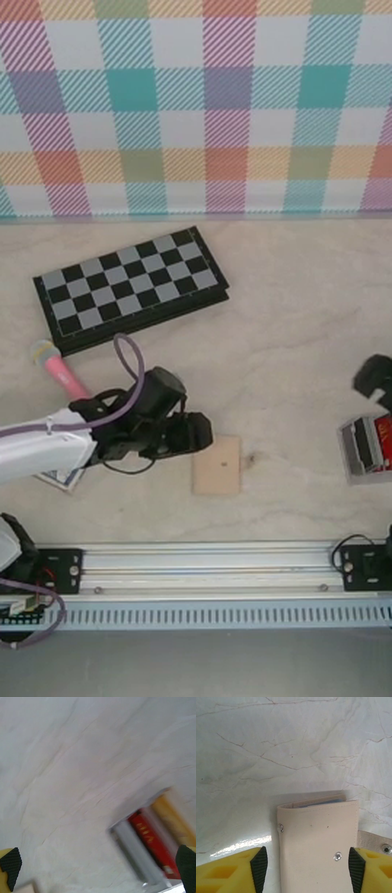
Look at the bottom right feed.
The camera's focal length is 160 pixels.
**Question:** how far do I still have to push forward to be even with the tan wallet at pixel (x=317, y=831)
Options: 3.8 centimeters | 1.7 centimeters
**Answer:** 3.8 centimeters

